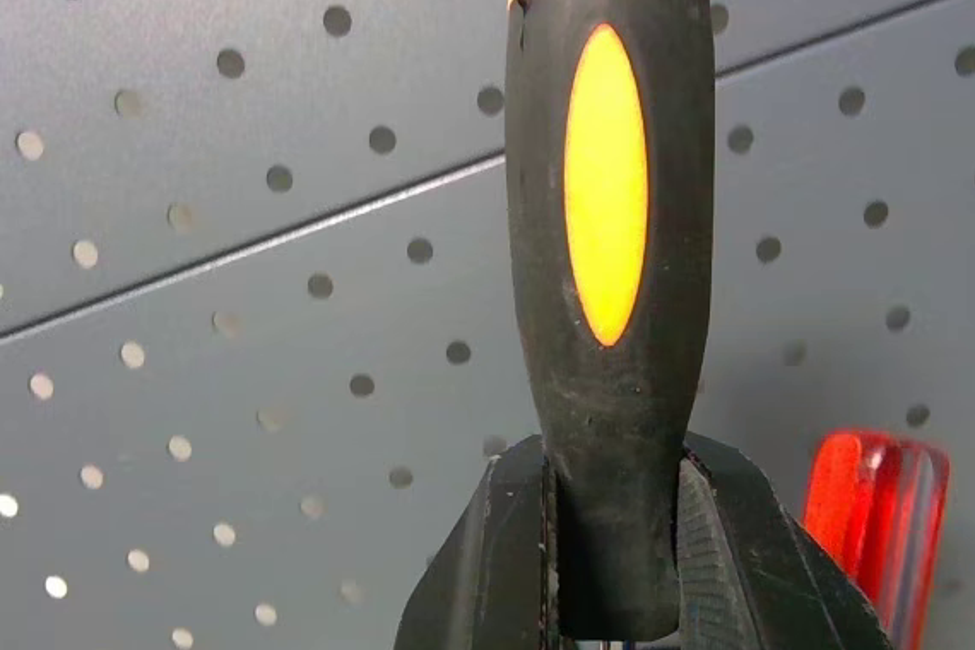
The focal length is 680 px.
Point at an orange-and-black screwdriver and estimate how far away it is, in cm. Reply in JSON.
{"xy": [606, 289], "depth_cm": 7.4}
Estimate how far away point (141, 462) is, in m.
0.186
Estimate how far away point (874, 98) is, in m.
0.160
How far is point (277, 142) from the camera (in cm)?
16.5
